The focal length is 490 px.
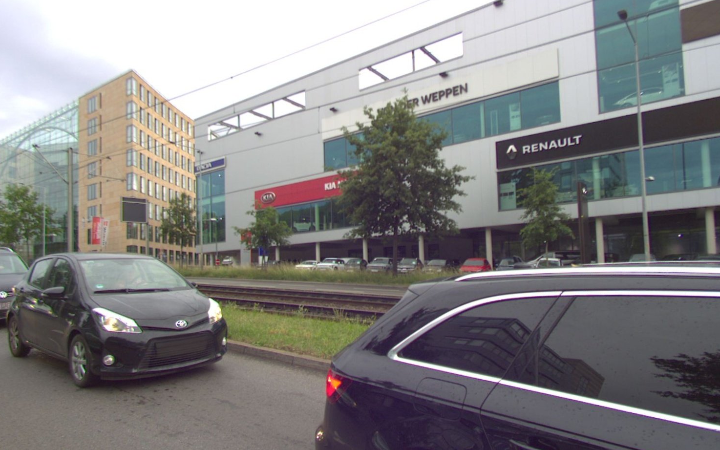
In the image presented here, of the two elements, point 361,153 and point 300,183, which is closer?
point 361,153

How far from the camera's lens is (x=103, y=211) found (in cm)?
7476

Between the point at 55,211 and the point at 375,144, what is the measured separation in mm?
56819

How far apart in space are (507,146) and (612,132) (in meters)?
6.94

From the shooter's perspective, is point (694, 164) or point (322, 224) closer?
point (694, 164)

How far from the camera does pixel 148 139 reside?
7647 cm

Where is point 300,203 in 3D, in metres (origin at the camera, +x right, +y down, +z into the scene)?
(-6.05, -2.08, 49.52)

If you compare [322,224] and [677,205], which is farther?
[322,224]

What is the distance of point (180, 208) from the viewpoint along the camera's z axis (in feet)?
150

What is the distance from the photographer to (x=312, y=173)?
49.0 metres

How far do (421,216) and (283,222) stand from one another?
461 inches

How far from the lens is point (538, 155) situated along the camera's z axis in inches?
1368

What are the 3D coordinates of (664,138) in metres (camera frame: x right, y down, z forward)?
(18.55, -5.14, 30.02)

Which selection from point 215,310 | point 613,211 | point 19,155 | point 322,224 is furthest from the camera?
point 322,224

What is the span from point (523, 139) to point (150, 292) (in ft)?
110

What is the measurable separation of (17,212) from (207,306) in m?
76.3

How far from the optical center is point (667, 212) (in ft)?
119

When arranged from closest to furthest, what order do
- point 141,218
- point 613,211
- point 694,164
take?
1. point 694,164
2. point 613,211
3. point 141,218

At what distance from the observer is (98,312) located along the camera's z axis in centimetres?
524

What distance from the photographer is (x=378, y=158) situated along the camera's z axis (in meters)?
28.9

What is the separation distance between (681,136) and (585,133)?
5.42 metres

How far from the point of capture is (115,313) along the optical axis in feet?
17.2

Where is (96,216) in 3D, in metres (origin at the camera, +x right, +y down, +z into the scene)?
(-41.14, -1.21, 75.90)
